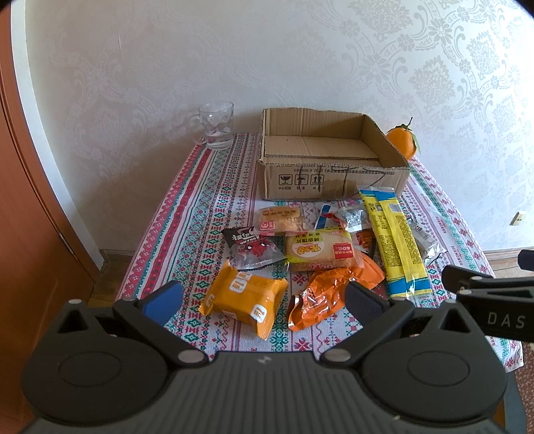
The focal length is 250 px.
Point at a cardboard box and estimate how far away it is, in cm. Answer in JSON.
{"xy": [314, 154], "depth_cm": 50.0}
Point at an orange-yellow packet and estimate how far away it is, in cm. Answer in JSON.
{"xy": [251, 299], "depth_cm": 24.2}
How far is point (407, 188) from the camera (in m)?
0.441
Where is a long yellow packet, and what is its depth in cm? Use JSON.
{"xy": [407, 277], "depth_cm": 27.1}
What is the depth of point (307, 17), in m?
0.395
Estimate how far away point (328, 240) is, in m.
0.302
